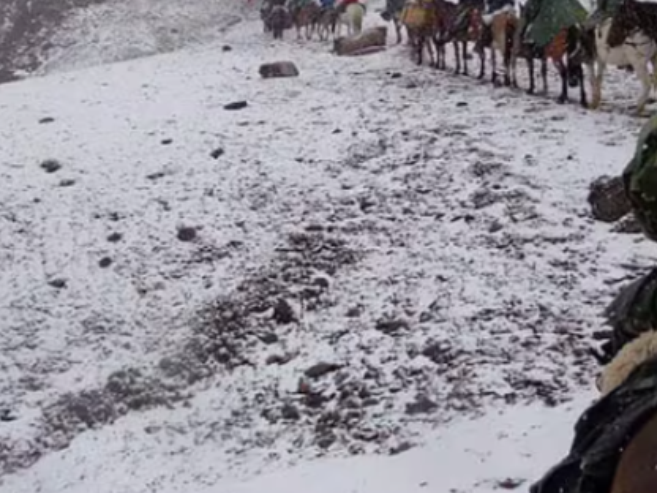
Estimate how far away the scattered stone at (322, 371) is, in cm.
768.9
